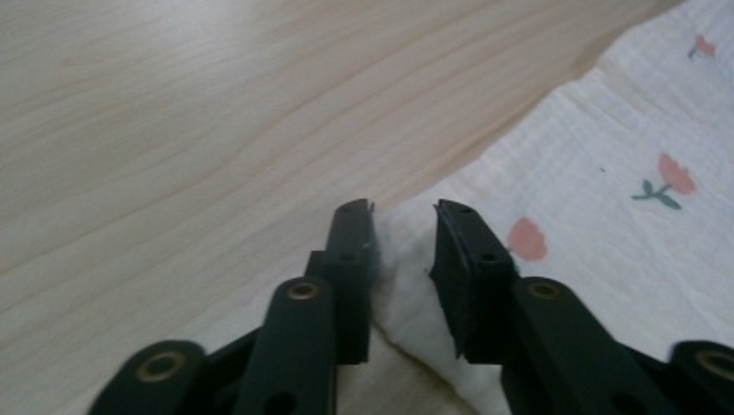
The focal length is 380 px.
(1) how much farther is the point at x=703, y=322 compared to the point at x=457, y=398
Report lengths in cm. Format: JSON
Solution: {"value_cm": 2.7}
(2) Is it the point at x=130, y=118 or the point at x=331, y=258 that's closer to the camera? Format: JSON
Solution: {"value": "point at x=331, y=258"}
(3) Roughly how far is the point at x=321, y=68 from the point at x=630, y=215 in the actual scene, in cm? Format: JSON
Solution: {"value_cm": 12.9}
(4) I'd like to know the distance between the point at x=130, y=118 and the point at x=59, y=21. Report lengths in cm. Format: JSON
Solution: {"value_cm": 5.1}
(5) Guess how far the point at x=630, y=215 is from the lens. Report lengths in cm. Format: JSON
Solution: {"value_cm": 13.8}
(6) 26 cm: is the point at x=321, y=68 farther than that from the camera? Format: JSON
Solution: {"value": false}
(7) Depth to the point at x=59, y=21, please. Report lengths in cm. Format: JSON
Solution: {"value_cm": 13.3}
